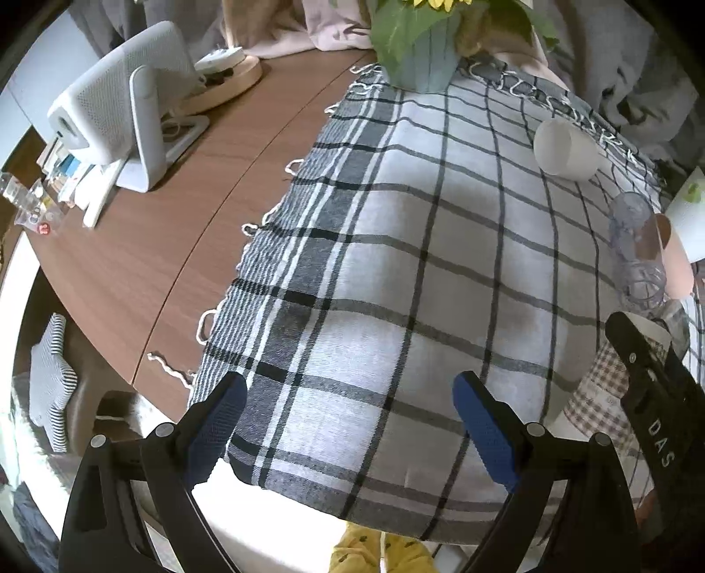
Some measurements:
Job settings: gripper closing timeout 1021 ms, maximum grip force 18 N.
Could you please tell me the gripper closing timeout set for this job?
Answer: 1021 ms
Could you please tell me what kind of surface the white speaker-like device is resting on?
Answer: It is resting on a brown wooden tabletop.
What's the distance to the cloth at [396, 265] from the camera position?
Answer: 6.6 inches
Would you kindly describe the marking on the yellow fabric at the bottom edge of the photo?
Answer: It has small dark spots scattered over it.
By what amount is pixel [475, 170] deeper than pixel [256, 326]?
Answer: 1.5 inches
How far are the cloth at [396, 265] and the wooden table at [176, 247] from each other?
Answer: 6.8 inches
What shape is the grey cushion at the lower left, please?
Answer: Star-shaped
